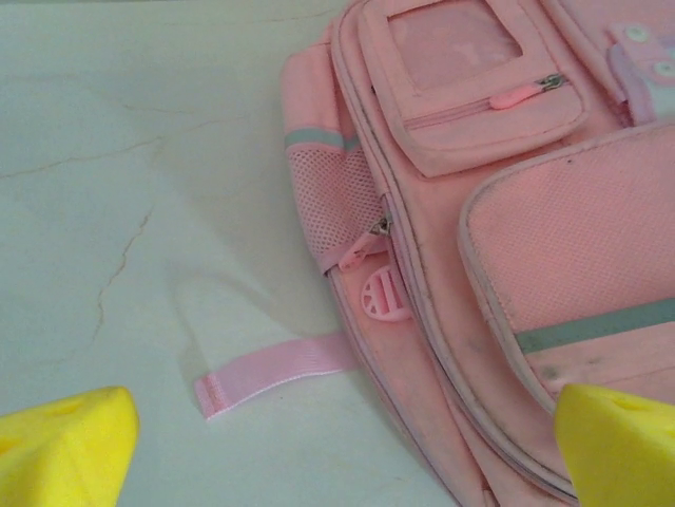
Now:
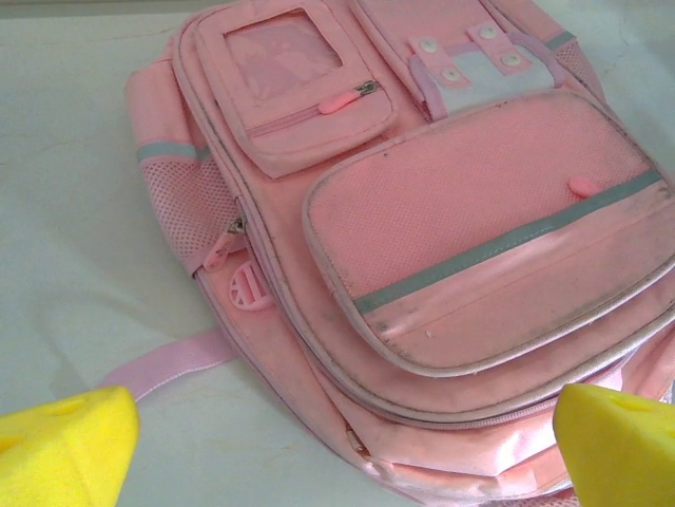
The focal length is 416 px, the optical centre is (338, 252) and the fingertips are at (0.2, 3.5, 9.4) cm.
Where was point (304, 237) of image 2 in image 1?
[458, 248]
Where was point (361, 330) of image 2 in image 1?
[521, 372]
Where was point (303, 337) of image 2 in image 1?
[442, 364]
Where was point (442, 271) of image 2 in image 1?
[643, 318]
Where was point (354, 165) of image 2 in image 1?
[529, 170]
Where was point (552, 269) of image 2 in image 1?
out of view
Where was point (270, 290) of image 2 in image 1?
[409, 304]
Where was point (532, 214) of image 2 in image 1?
out of view
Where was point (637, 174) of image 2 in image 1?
out of view
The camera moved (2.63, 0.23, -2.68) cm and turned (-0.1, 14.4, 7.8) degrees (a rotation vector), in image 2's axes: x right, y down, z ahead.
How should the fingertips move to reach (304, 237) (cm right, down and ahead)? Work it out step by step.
In image 1: (458, 248)
Lens distortion: small
Corrected for the turn = (458, 248) rotated by (0.1, -14.4, -7.8) degrees = (349, 239)
Parallax in x = 349 − 304 = 45 px
Pixels from centre = 349 − 338 = 11 px
Depth = (focal length × move right − pixels from centre × move ahead) ÷ parallax = (416 × 2.63 − 11 × (-2.68)) ÷ 45 = (1094.08 − (-29.48)) ÷ 45 = 1123.56 ÷ 45 = 25.0 cm
Right of the camera = (x − centre x) × depth ÷ focal length = (304 − 338) × 25.0 ÷ 416 = -2.0 cm
Down from the camera = (y − centre y) × depth ÷ focal length = (237 − 252) × 25.0 ÷ 416 = -0.9 cm
From the fingertips = (right, down, depth) − fingertips = (-2.0, -0.9, 25.0) − (0.2, 3.5, 9.4) = (-2.2, -4.4, 15.6) cm
Is that point where the fingertips would close? no
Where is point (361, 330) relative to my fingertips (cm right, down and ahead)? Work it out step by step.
In image 1: (521, 372)
Lens distortion: small
Corrected for the turn = (521, 372) rotated by (0.1, -14.4, -7.8) degrees = (420, 345)
Parallax in x = 420 − 361 = 59 px
Pixels from centre = 420 − 338 = 82 px
Depth = (focal length × move right − pixels from centre × move ahead) ÷ parallax = (416 × 2.63 − 82 × (-2.68)) ÷ 59 = (1094.08 − (-219.76)) ÷ 59 = 1313.84 ÷ 59 = 22.3 cm
Right of the camera = (x − centre x) × depth ÷ focal length = (361 − 338) × 22.3 ÷ 416 = 1.2 cm
Down from the camera = (y − centre y) × depth ÷ focal length = (330 − 252) × 22.3 ÷ 416 = 4.2 cm
From the fingertips = (right, down, depth) − fingertips = (1.2, 4.2, 22.3) − (0.2, 3.5, 9.4) = (1.0, 0.7, 12.9) cm
Is that point where the fingertips would close? no
